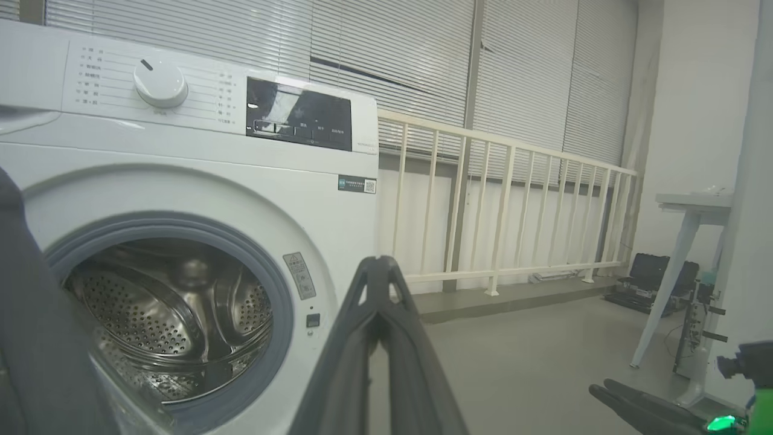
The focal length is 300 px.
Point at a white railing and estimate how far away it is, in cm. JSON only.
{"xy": [570, 171], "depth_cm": 200.2}
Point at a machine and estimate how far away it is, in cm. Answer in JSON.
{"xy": [189, 162], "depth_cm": 37.1}
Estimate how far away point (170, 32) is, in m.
1.07
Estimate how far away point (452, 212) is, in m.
1.71
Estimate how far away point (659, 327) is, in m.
1.71
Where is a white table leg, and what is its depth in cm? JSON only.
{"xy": [691, 222], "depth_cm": 104.7}
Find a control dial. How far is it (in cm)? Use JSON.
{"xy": [159, 79], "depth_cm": 33.4}
